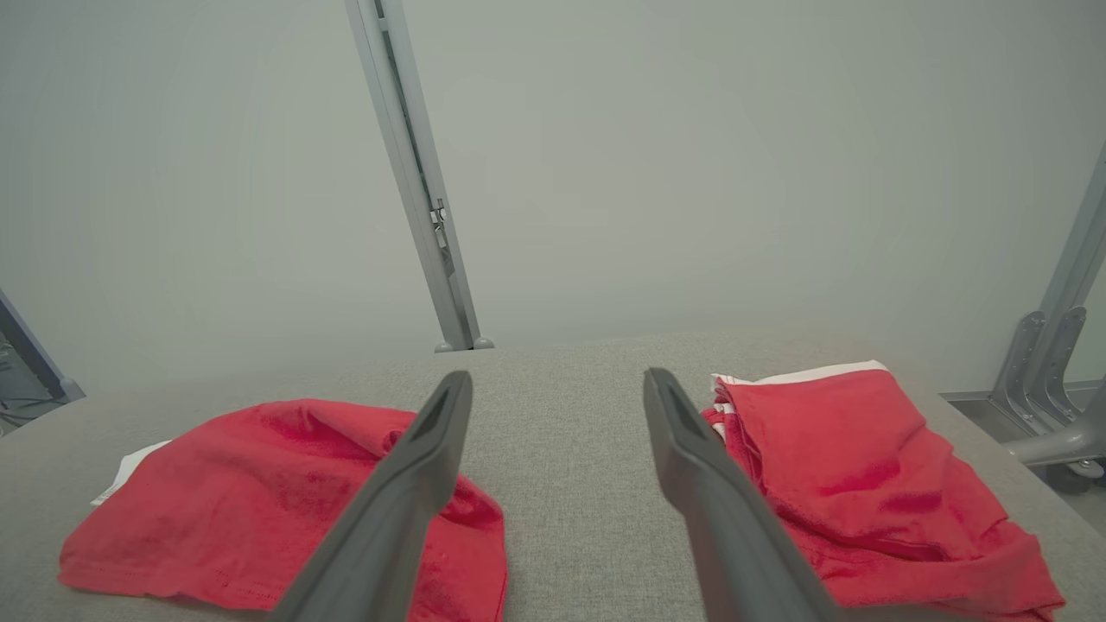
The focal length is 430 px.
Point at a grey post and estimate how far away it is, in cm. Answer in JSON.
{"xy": [415, 174], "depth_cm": 68.1}
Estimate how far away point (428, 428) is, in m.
0.088
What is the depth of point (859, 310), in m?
0.705
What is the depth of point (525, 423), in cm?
35.5
